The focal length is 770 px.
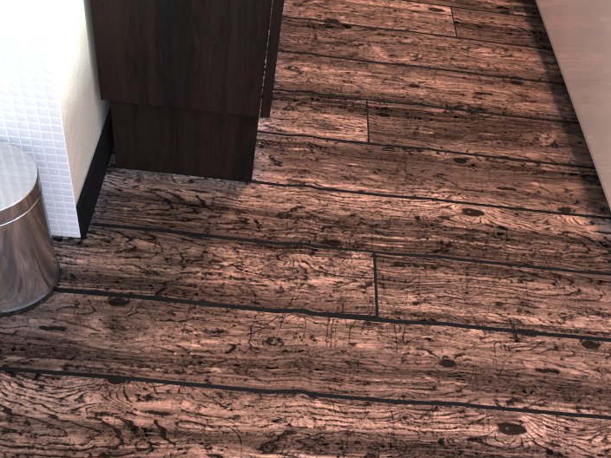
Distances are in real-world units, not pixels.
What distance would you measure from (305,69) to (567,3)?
775 millimetres

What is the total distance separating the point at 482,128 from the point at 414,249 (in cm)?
56

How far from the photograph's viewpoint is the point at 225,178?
1.87m

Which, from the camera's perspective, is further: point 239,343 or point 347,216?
point 347,216

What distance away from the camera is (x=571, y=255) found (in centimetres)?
182

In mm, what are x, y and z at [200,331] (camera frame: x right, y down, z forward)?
(-210, 205, 1521)

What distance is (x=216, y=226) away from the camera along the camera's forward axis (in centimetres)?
174

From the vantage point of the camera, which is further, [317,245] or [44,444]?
[317,245]

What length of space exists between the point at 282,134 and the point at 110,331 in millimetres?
763

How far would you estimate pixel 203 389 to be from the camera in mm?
1427

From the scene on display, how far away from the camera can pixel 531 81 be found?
2.38 m

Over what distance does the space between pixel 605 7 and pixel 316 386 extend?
4.04ft

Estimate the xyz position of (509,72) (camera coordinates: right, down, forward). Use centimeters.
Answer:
(63, -48, 240)

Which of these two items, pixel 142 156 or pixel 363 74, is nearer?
pixel 142 156

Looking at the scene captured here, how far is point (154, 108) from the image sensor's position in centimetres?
172

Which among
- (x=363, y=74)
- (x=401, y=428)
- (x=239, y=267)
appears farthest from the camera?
(x=363, y=74)

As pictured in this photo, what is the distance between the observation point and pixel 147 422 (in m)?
1.36

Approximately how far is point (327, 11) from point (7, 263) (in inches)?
59.6

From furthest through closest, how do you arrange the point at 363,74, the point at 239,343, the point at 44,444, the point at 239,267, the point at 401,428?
the point at 363,74
the point at 239,267
the point at 239,343
the point at 401,428
the point at 44,444

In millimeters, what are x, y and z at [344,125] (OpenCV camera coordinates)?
(106, -277, 2090)

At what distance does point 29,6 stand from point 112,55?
1.15 feet

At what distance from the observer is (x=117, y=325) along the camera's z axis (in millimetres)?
1507

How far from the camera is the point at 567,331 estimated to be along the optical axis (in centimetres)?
164
